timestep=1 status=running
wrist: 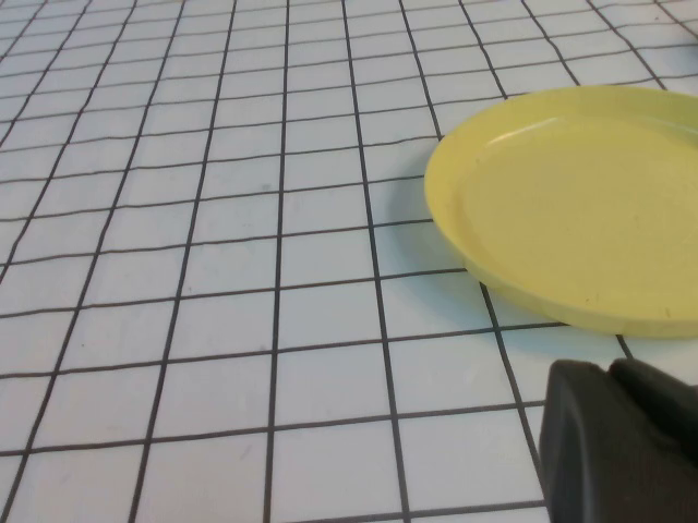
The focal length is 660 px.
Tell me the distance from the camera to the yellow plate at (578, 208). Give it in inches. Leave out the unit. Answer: 13.2
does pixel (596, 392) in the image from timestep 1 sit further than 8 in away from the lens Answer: no
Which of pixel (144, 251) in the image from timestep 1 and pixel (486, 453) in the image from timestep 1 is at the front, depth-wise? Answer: pixel (486, 453) in the image from timestep 1
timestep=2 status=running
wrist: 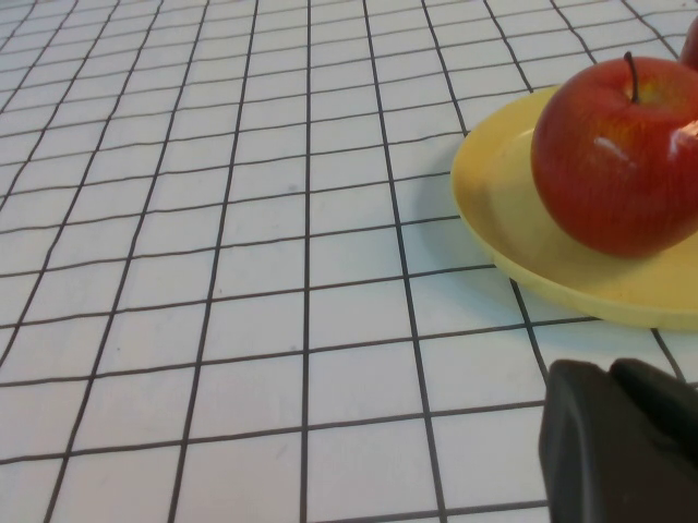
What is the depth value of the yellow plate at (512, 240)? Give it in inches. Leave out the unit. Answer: 12.7
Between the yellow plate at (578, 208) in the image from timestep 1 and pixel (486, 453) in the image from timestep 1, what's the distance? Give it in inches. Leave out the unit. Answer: 5.9
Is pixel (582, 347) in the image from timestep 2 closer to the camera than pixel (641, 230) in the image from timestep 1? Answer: yes
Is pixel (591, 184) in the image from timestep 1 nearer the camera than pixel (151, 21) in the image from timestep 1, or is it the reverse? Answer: pixel (591, 184) in the image from timestep 1
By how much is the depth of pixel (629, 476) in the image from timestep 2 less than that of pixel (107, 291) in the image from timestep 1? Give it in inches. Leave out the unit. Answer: 10.2
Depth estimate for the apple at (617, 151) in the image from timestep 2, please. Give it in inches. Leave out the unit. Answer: 10.0
